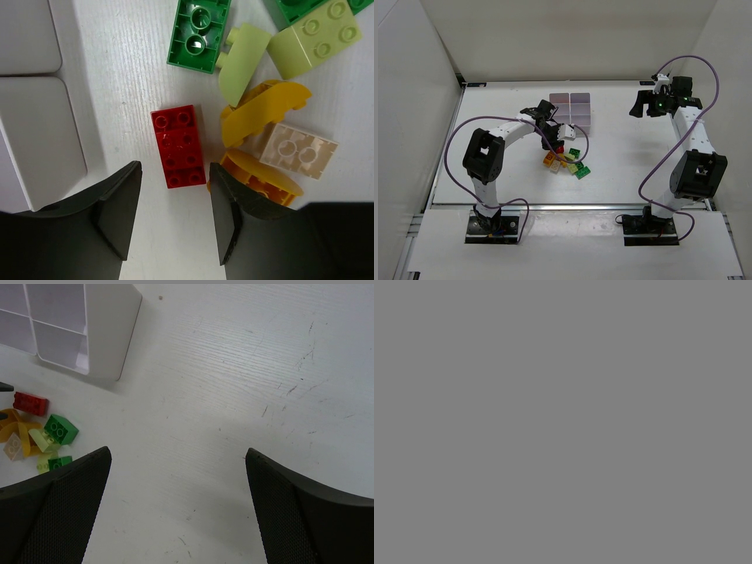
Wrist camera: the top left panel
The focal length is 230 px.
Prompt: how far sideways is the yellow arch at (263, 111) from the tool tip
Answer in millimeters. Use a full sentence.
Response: To be in line with the yellow arch at (263, 111), the fingertips should slide 57 millimeters right.

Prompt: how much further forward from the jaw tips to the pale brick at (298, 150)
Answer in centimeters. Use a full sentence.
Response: Depth-wise, along the approach, the pale brick at (298, 150) lies in front of the fingers by 1.8 centimeters.

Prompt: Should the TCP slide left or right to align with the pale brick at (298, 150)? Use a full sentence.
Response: The lateral correction needed for the pale brick at (298, 150) is to the right.

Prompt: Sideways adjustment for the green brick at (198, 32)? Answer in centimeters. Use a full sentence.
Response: Measured left/right from the fingertips, the green brick at (198, 32) sits 1.5 centimeters right.

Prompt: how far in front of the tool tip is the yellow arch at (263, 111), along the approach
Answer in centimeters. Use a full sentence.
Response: The along-axis distance from the fingertips to the yellow arch at (263, 111) works out to 2.8 centimeters.

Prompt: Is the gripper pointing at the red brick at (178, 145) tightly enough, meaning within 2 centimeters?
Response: Yes.

